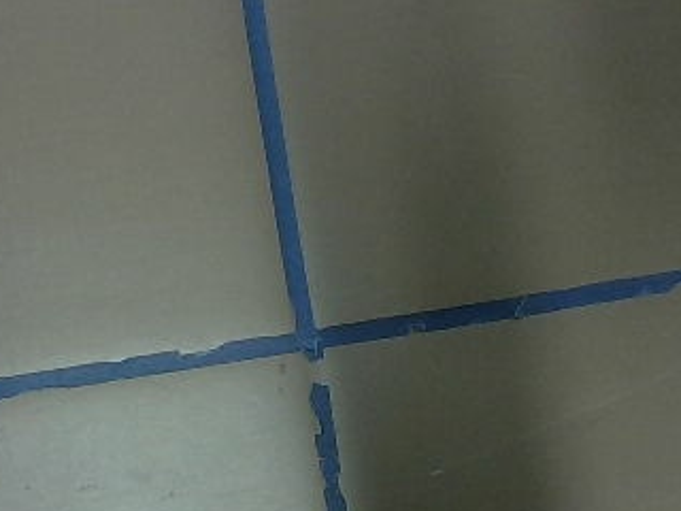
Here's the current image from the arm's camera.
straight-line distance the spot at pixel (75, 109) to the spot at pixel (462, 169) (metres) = 0.19
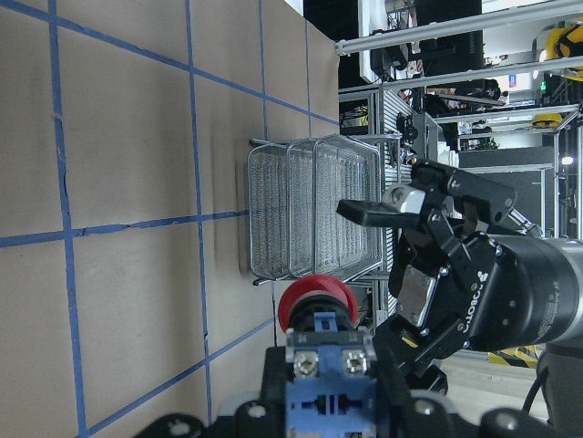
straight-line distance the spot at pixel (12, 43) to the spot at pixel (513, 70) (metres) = 1.59
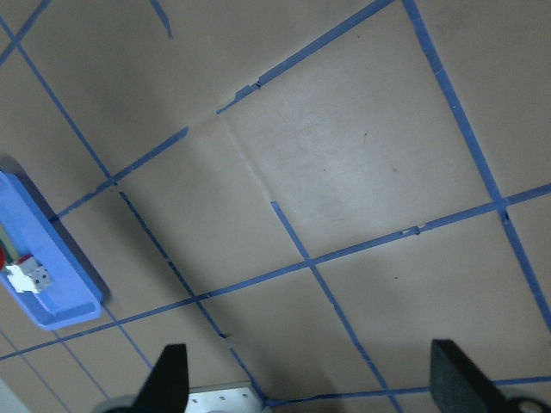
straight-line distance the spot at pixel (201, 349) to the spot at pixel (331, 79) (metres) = 0.55
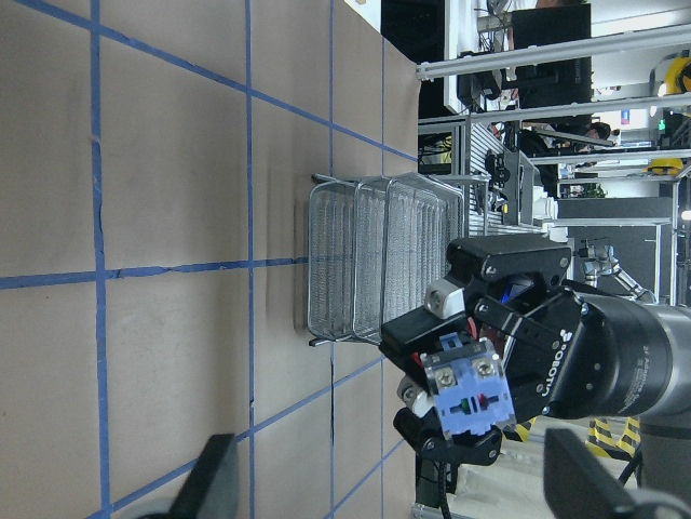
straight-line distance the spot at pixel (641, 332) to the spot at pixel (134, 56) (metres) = 0.52
